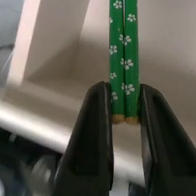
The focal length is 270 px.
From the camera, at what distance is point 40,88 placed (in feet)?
1.047

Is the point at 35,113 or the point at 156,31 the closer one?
the point at 35,113

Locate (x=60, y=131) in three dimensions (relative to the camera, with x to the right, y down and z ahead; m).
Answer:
(-0.035, 0.032, 0.261)

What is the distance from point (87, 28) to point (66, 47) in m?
0.050

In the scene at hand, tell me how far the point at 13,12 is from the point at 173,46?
59.8 centimetres

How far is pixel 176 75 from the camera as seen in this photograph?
0.390 m

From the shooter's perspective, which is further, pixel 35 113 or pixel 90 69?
pixel 90 69

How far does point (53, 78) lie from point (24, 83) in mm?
71

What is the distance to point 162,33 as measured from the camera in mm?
386

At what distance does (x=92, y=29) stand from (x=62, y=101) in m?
0.151

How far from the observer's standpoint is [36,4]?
0.951 ft

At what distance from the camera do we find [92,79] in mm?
423

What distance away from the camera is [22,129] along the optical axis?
0.879ft

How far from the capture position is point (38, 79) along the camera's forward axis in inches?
13.55

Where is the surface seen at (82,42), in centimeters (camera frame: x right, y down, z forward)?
(-2.3, -8.5, 41.7)

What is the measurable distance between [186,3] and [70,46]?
0.561ft

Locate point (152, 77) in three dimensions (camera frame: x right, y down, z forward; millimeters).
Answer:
(81, -30, 399)

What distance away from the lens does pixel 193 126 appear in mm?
382

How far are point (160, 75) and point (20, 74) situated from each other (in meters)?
0.198

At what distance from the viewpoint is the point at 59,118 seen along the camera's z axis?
27.4cm
